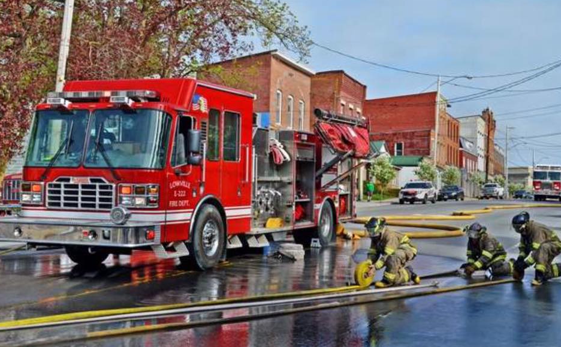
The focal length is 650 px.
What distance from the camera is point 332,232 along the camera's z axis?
15.5m

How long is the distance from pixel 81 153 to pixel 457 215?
18.9 m

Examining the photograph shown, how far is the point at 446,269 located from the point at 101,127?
6230 millimetres

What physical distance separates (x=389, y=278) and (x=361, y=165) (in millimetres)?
6678

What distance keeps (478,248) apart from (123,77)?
1129 centimetres

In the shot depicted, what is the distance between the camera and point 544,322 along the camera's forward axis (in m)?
7.04

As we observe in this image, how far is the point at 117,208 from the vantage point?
886cm

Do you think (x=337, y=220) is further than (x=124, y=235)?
Yes

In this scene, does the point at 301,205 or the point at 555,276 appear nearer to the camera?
the point at 555,276

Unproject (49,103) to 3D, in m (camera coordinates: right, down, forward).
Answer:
(-3.50, -1.06, 9.92)

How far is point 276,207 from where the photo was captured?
13.4 metres

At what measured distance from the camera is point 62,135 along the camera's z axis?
9789 millimetres

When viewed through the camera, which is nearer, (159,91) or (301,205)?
(159,91)

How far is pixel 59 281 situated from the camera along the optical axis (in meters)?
9.36

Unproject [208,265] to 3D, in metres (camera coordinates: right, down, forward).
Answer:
(-1.14, 1.45, 10.34)

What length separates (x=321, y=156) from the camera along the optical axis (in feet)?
47.9

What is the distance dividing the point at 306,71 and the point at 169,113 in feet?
104

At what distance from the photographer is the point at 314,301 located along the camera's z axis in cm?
798

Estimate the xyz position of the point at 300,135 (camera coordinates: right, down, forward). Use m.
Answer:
(0.42, -0.81, 13.78)

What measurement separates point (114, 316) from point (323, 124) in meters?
8.46

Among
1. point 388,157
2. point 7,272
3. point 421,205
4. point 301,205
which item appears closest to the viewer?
point 7,272

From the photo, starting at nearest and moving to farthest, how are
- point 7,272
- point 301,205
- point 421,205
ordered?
point 7,272
point 301,205
point 421,205

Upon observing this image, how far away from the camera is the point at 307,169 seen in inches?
567
